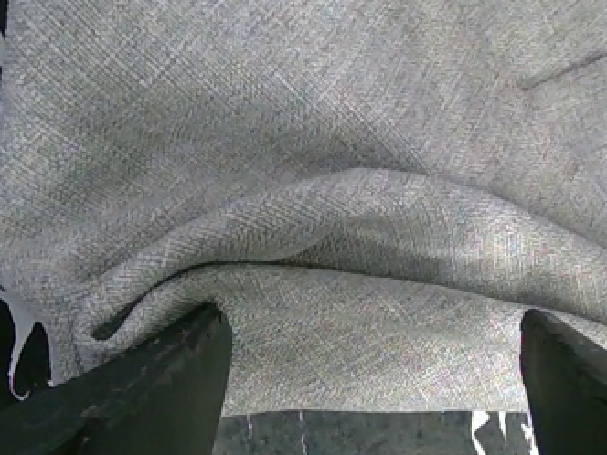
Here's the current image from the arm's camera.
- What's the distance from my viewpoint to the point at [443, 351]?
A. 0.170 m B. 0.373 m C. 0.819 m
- A
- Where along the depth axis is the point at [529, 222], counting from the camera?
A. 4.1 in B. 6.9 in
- B
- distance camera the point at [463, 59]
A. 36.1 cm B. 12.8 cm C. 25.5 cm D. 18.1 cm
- D
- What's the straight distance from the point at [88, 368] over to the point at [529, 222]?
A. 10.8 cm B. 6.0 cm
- A
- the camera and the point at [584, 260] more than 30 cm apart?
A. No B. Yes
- A
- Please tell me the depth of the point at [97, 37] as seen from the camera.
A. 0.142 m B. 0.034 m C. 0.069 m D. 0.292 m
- A
